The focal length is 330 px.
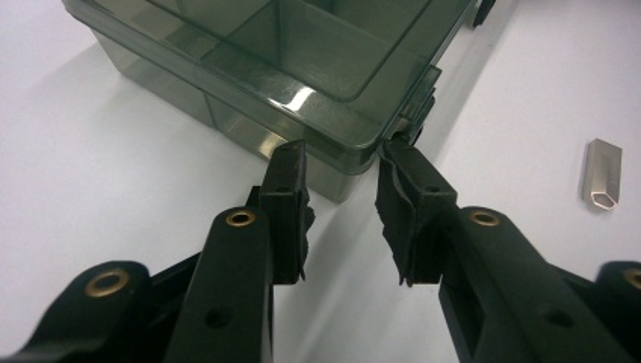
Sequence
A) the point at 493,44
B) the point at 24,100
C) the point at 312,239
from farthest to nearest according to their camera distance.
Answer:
the point at 493,44 > the point at 24,100 > the point at 312,239

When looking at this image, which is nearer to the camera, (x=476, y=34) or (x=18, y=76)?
(x=18, y=76)

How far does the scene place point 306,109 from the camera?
101 millimetres

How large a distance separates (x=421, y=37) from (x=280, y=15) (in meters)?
0.05

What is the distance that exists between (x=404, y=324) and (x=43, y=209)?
143 millimetres

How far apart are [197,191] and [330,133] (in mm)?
67

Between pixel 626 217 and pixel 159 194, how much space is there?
0.20 metres

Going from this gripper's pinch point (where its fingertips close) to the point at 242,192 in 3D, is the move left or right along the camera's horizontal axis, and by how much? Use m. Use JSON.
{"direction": "left", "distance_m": 0.042}

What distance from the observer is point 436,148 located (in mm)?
152

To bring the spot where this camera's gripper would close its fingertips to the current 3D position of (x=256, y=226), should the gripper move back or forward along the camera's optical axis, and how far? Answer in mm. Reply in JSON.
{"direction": "back", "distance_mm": 41}

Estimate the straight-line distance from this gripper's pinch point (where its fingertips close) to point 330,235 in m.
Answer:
0.03

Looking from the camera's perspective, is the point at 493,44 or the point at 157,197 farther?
the point at 493,44

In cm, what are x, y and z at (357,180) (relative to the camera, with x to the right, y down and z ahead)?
(1.4, 0.0, 12.7)

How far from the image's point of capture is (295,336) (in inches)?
4.36

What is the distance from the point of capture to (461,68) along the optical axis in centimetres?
17.9

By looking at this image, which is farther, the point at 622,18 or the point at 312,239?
the point at 622,18

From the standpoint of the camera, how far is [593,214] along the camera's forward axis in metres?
0.14

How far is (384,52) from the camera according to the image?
11.6 centimetres

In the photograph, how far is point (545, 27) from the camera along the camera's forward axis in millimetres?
202

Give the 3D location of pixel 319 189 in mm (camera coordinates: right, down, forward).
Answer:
(0, 3, 132)

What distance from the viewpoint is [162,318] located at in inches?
2.40

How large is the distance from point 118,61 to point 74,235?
7.9cm

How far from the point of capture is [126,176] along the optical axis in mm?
135

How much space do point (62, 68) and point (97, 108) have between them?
0.03 metres

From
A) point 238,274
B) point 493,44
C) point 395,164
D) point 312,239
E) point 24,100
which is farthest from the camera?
point 493,44

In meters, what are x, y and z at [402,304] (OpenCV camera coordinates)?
(0.030, 0.044, 0.118)

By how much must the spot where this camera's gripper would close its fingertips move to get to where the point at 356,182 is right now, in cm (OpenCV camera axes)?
(0.4, -0.2, 1.6)
